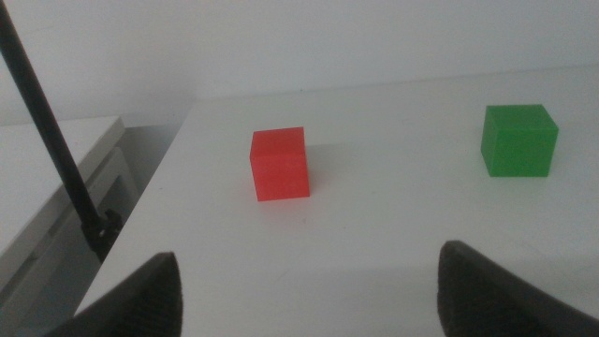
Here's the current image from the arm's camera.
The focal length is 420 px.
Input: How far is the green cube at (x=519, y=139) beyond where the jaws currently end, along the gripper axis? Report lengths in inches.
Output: 10.6 inches
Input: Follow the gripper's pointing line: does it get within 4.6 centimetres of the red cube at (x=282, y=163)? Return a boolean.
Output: False
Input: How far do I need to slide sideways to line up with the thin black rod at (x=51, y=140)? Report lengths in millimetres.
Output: Left 250 millimetres
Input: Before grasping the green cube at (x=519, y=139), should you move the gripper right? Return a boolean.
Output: True
